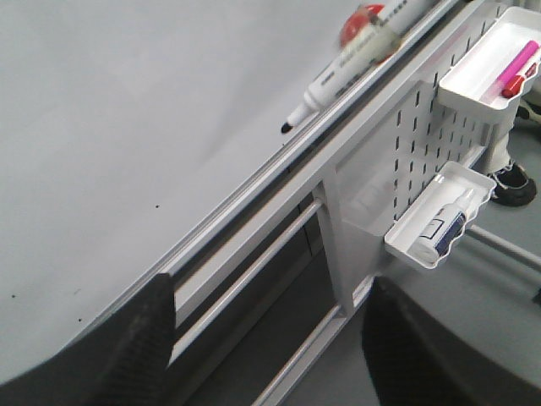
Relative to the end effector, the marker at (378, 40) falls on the right.
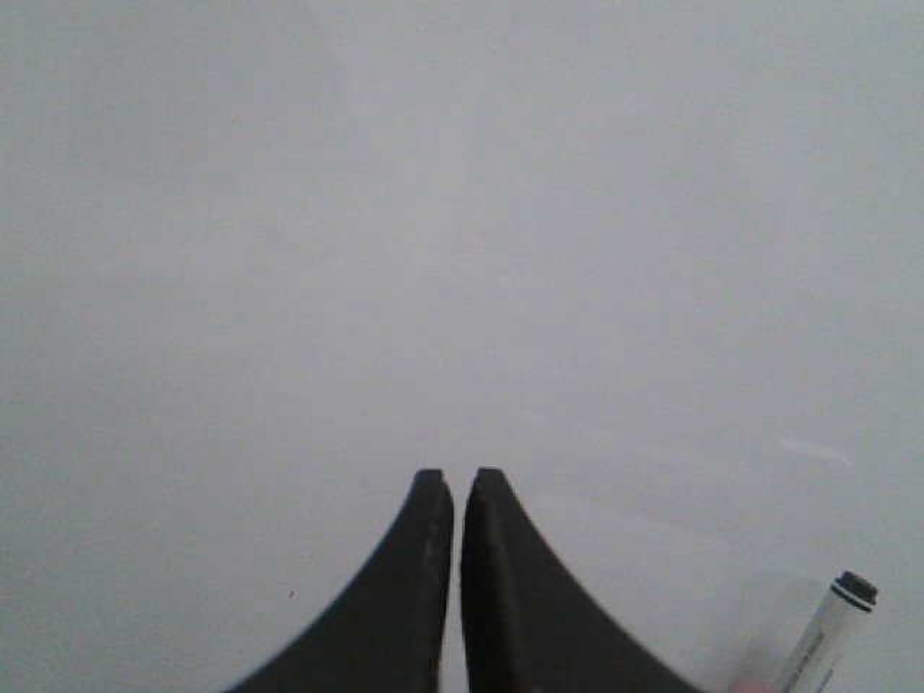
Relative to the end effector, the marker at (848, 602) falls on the right.
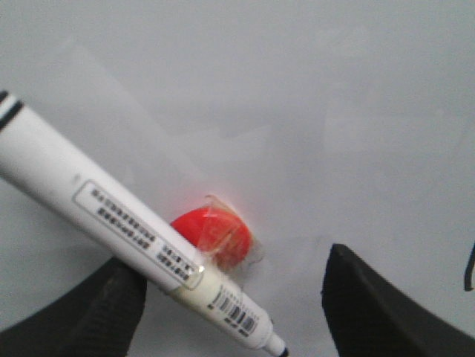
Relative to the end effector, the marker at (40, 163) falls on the left.
